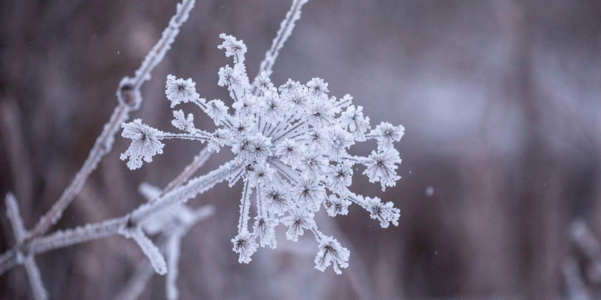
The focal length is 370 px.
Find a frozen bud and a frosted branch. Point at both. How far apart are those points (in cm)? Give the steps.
Frozen bud: at (383, 167), depth ≈ 13.3 cm
Frosted branch: at (147, 248), depth ≈ 15.0 cm
Gap in the image plane ≈ 9.7 cm
Depth gap = 15.0 - 13.3 = 1.7 cm
Straight-line distance = sqrt(gap in the image plane^2 + depth gap^2) = sqrt(9.7^2 + 1.7^2) = 9.8 cm
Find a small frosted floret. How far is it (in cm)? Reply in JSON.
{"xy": [140, 143], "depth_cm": 12.4}
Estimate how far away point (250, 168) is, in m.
0.129
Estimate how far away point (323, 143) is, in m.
0.130
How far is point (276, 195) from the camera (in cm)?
12.7
